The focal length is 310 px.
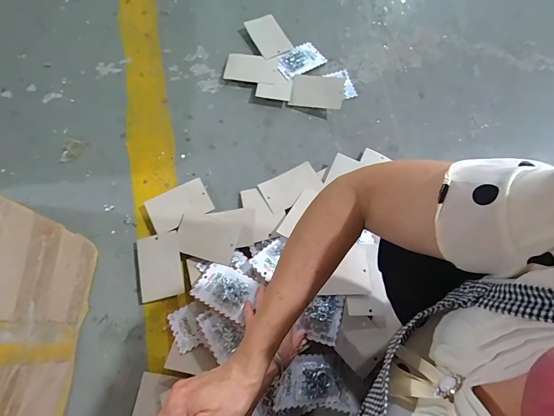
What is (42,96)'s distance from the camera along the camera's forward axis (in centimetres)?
75.0

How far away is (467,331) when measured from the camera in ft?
0.782

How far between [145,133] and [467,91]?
2.647 ft

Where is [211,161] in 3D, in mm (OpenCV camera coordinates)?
(-150, -106, 721)

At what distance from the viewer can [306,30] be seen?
905 millimetres

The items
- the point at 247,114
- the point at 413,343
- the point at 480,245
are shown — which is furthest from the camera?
the point at 247,114

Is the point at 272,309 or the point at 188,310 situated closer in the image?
the point at 272,309

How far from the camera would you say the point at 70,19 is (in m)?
0.827

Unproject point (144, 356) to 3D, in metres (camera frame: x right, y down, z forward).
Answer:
(-0.248, 0.279, 0.587)

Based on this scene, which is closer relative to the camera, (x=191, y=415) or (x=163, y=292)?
(x=191, y=415)

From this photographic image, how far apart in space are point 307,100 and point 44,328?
0.688 metres

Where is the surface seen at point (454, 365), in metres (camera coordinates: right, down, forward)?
(0.136, 0.121, 0.240)

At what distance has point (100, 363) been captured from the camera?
57.4 centimetres

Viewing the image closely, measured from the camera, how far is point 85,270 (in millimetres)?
592

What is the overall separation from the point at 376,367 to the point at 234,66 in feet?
2.455

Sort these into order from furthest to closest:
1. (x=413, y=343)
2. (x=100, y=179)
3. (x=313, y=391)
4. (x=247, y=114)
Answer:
(x=247, y=114)
(x=100, y=179)
(x=313, y=391)
(x=413, y=343)

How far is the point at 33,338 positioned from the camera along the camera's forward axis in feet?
1.506

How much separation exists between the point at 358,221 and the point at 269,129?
48.6 cm

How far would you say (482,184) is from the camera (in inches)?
9.40

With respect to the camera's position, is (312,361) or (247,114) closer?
(312,361)

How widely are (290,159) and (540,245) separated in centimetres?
57.5

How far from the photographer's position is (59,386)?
1.710 ft

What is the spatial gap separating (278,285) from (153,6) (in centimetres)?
88.2
